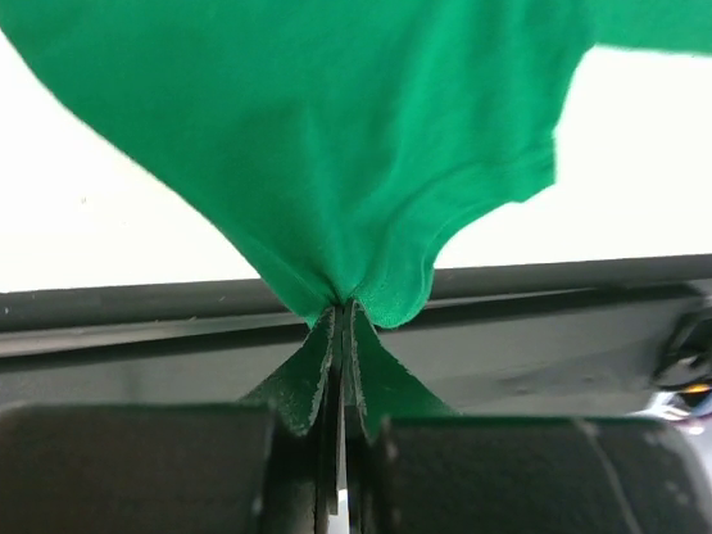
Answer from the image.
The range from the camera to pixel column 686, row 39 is 21 centimetres.
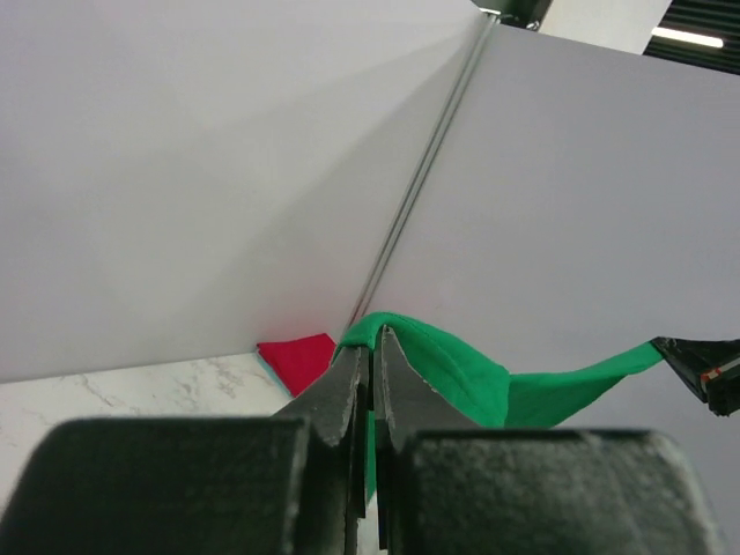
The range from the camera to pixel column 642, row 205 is 84 centimetres.
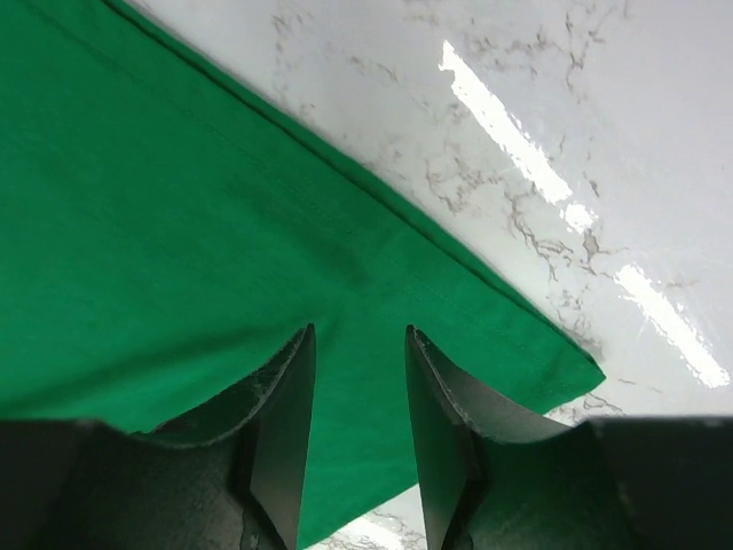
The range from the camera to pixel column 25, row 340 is 19 centimetres.
